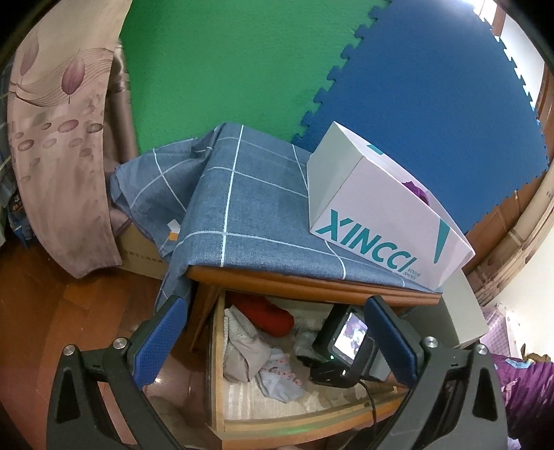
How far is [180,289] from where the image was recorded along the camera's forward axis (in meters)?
0.21

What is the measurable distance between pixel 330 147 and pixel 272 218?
0.515ft

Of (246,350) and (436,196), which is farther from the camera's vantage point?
(436,196)

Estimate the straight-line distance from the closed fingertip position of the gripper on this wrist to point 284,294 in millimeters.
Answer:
88

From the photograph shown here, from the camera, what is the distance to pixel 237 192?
25.1cm

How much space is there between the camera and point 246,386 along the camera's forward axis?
28.8 centimetres

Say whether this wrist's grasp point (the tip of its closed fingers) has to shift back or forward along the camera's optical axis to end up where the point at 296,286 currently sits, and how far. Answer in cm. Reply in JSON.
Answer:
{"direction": "forward", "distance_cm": 8.0}

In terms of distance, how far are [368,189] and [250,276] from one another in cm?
15.1

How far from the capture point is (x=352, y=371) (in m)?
0.23

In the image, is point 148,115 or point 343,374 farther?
point 148,115

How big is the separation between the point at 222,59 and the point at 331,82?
27.6 centimetres

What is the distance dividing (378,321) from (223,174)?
0.24 m

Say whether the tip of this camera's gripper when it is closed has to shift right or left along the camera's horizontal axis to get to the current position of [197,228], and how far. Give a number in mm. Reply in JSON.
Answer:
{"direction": "left", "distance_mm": 74}

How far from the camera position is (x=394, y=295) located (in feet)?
0.87

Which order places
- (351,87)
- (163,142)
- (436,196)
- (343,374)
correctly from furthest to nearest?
(436,196), (163,142), (351,87), (343,374)

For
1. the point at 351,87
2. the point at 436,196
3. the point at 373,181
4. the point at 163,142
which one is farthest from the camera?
the point at 436,196

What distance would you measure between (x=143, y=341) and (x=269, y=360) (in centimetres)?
30.8

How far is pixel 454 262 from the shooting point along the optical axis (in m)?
0.26

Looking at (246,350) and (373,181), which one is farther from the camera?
(246,350)

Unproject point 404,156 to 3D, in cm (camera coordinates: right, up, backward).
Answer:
(39.8, 24.4, -54.2)

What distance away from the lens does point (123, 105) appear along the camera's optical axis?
37.7cm

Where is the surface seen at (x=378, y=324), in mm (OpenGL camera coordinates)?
(49, -43, -87)

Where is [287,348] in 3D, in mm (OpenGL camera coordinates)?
(22, -210, -357)

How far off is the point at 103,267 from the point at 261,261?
55.8 cm

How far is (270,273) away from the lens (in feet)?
0.64

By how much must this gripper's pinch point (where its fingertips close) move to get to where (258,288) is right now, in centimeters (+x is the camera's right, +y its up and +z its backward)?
(-1.7, -1.7, -7.1)

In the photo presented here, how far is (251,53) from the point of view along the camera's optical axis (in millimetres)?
371
